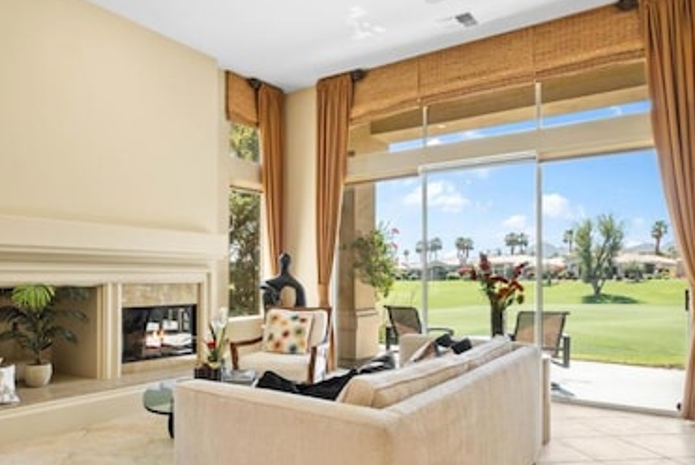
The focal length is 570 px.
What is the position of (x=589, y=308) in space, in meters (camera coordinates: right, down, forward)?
(2.15, 0.69, 5.54)

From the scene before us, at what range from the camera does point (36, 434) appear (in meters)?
3.74

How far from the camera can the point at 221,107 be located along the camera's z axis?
6.32 metres

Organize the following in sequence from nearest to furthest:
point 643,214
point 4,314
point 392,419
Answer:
point 392,419, point 4,314, point 643,214

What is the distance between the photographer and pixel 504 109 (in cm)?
587

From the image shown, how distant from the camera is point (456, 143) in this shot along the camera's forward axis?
241 inches

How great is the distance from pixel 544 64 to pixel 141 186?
382 centimetres

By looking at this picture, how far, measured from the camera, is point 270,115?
6.90 meters

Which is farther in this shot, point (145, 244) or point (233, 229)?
point (233, 229)

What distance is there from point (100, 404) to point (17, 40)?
286 centimetres

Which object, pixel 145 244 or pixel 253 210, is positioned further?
pixel 253 210

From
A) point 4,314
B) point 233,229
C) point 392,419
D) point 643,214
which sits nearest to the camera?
point 392,419

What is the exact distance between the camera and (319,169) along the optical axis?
6755mm

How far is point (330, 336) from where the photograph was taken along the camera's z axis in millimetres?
6388

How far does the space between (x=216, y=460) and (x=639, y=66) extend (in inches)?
192

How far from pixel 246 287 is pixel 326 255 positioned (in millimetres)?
1061

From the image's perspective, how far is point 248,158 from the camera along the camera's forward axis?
6.78 m

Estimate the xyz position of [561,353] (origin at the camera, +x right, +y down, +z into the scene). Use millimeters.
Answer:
(1937, 1124, 5610)

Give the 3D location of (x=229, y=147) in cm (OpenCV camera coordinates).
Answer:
(-140, -99, 650)

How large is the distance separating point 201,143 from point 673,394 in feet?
15.8

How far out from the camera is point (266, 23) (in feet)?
16.9

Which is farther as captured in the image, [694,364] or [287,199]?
[287,199]

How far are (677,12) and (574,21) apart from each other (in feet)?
2.51
